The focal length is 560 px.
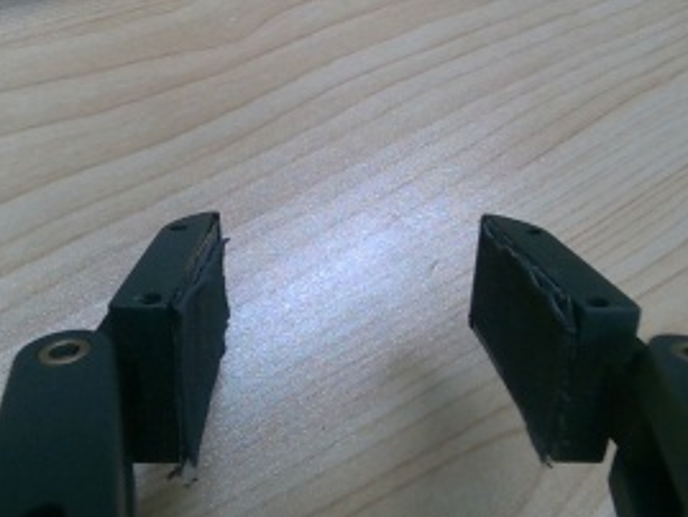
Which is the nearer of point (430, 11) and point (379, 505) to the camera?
point (379, 505)

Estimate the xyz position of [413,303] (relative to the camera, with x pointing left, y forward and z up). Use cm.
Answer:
(-1.5, 12.4, -1.0)

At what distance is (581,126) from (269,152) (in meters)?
0.094

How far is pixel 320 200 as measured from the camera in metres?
0.131

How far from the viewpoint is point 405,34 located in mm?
166

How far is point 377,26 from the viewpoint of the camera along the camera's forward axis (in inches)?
6.50

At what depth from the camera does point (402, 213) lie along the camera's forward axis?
13.5 cm

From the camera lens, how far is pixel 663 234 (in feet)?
0.501

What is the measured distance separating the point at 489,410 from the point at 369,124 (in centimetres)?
7.7

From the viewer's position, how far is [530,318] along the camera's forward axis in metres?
0.085

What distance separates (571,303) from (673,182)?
0.111 meters

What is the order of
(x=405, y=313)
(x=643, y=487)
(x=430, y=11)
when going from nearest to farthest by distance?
(x=643, y=487) < (x=405, y=313) < (x=430, y=11)

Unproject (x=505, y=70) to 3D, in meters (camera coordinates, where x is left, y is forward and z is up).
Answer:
(-0.048, 0.170, 0.056)

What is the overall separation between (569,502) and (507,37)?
13.5 centimetres

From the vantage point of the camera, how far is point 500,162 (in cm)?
15.1

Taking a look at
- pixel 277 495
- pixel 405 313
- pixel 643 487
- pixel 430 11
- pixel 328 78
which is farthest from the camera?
pixel 430 11

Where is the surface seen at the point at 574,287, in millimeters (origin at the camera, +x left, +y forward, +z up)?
(-32, 79, -4)

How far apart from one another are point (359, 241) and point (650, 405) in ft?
0.238

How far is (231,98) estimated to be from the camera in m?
0.139

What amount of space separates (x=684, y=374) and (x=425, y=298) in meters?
0.063

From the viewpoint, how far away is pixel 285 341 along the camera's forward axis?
113 millimetres

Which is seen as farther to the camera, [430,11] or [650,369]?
[430,11]

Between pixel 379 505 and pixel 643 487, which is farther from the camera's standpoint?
pixel 379 505
